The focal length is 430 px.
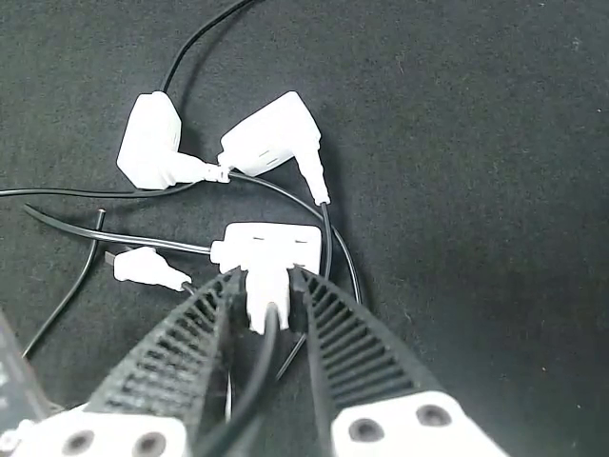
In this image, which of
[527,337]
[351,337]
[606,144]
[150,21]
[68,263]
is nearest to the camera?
[351,337]

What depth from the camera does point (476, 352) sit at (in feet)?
0.651

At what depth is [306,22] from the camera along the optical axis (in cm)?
27.8

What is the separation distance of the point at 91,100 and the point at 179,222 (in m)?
0.111

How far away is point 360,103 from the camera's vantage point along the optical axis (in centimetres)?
25.2

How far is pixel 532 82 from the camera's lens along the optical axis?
0.787 feet

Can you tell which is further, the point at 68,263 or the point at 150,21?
the point at 150,21

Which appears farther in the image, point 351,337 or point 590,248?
point 590,248

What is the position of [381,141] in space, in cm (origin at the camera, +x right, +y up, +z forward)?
(4.6, 4.5, 24.2)

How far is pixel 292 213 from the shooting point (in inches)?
9.24

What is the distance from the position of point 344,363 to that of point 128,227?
190 mm

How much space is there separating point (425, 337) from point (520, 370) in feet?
0.138

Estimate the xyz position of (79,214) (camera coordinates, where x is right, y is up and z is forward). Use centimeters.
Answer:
(-12.9, 0.4, 25.5)

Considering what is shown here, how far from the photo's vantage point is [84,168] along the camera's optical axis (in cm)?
26.5

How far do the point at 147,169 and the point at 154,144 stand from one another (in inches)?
0.59

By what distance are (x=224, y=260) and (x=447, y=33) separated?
18.7cm

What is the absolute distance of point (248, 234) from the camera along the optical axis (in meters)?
0.210

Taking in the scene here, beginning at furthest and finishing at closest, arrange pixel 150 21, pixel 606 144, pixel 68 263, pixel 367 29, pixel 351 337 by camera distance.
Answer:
pixel 150 21, pixel 367 29, pixel 68 263, pixel 606 144, pixel 351 337

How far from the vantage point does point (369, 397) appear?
84mm

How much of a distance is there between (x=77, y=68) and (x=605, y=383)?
0.348 metres

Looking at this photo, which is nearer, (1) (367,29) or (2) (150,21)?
(1) (367,29)

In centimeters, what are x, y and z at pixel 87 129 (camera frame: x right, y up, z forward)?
(-13.4, 5.9, 27.5)

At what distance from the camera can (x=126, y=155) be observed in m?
0.236
